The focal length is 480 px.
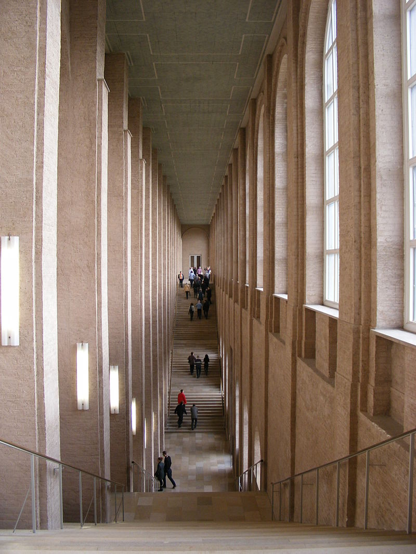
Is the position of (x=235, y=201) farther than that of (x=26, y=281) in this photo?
Yes

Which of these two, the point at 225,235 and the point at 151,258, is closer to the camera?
the point at 151,258

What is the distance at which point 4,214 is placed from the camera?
5.02 meters

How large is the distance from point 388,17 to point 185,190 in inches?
958

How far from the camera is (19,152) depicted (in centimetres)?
505

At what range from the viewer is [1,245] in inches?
196

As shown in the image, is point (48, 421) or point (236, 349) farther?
point (236, 349)

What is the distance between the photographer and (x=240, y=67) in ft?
36.2

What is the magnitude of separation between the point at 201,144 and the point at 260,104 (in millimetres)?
5961

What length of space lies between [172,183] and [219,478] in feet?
51.1

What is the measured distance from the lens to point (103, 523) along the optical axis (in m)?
7.72

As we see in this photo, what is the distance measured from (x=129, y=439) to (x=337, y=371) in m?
7.25

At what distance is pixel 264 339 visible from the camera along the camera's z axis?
412 inches

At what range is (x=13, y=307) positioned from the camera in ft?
16.4

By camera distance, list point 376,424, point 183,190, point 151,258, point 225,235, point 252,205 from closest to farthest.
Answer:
point 376,424 < point 252,205 < point 151,258 < point 225,235 < point 183,190

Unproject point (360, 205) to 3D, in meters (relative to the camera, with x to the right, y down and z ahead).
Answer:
(1.54, -0.73, 4.82)

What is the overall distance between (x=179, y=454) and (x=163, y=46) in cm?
1620

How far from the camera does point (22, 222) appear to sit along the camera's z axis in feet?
16.5

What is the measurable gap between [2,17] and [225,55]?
6.31 meters

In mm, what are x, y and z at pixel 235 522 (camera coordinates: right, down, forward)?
(485, 4358, 8461)

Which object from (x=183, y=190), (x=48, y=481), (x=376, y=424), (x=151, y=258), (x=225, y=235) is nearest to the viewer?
(x=376, y=424)

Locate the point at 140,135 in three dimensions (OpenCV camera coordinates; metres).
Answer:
(-1.86, -3.90, 13.14)

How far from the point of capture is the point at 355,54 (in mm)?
4898
